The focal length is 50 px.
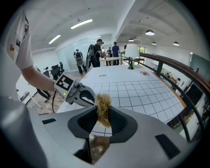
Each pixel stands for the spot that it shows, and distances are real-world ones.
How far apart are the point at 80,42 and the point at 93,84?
4190 mm

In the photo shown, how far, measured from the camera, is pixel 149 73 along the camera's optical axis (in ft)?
1.76

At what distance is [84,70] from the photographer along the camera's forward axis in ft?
11.97

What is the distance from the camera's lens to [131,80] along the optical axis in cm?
45.2

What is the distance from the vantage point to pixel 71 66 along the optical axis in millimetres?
4018

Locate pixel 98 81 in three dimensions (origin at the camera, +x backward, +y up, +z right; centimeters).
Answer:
(-52.8, 1.5, -5.6)

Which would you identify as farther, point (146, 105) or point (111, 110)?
point (146, 105)

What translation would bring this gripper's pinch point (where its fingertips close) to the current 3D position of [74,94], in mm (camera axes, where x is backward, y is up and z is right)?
(-83, 2, -117)

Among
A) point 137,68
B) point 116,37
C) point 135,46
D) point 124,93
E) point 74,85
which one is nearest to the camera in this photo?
point 74,85

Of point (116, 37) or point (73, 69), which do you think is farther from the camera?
point (73, 69)

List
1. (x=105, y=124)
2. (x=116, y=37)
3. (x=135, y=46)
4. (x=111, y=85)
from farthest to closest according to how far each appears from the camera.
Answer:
1. (x=116, y=37)
2. (x=135, y=46)
3. (x=111, y=85)
4. (x=105, y=124)

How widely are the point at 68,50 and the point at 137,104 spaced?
5165 millimetres

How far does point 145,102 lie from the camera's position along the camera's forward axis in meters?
0.24

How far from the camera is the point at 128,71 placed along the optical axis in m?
0.64

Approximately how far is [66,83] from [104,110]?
0.17 metres

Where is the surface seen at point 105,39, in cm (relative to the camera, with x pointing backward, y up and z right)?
(-294.5, 316.3, 12.3)

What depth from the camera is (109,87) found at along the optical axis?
41.6cm

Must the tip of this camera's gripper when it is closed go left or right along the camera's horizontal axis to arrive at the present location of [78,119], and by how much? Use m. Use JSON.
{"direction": "left", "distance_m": 0.026}

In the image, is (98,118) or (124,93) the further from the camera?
(124,93)

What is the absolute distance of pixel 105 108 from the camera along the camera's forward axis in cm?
10.7

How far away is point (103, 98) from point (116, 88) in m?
0.30

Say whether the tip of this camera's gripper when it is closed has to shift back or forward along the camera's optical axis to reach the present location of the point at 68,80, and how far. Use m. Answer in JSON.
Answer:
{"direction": "forward", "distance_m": 0.066}

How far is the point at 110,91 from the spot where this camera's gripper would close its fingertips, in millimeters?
281

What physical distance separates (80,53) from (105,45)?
6.890 feet

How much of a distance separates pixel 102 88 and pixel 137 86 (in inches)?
11.54

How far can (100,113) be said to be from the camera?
4.02 inches

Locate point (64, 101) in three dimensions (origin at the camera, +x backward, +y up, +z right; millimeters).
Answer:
(-328, -155, -323)
